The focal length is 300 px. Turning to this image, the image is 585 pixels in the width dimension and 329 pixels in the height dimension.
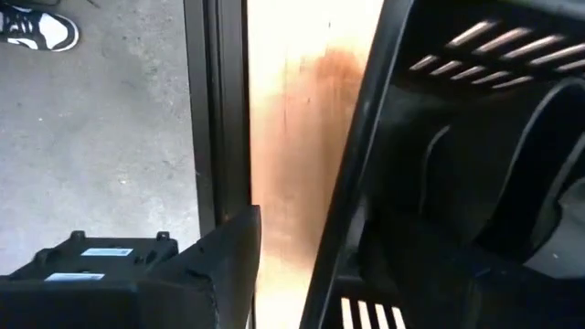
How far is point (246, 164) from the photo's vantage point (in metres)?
0.12

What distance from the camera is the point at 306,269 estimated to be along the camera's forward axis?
126mm

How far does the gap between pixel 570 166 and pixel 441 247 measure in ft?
0.12

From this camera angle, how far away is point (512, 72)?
0.08m

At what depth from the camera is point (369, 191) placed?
11.1 cm

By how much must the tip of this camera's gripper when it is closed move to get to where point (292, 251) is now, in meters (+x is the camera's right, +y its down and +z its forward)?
(-0.013, 0.018, 0.015)

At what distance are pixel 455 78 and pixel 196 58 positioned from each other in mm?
87

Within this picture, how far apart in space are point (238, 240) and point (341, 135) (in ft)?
0.19

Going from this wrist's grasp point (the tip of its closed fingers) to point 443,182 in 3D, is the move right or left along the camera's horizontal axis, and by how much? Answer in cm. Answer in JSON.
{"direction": "right", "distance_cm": 3.4}

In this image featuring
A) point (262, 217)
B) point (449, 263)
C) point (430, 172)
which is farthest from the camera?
point (262, 217)

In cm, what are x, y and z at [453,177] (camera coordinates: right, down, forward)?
(4.5, 0.4, 8.5)

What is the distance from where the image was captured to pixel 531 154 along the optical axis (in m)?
0.07

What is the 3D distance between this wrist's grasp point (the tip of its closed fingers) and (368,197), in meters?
0.02

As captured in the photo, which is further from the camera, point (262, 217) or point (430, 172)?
point (262, 217)

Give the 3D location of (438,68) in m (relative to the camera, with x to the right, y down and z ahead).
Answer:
(0.042, -0.029, 0.088)

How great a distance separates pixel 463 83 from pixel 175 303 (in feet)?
0.34

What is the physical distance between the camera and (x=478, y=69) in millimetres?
82

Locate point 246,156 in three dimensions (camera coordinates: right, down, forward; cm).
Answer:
(-2.0, -0.3, 11.4)

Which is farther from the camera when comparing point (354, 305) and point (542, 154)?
point (354, 305)

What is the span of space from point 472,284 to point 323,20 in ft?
0.29

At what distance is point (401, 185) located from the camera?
0.357 ft

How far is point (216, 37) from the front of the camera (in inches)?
4.09

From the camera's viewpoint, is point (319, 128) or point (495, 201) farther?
point (319, 128)

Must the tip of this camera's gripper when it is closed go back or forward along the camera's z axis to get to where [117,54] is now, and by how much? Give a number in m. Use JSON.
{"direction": "forward", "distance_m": 0.476}

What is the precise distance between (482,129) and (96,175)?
756 mm

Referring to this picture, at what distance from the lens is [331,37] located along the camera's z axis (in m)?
0.10

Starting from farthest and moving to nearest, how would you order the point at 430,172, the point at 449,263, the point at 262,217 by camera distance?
the point at 262,217 > the point at 430,172 > the point at 449,263
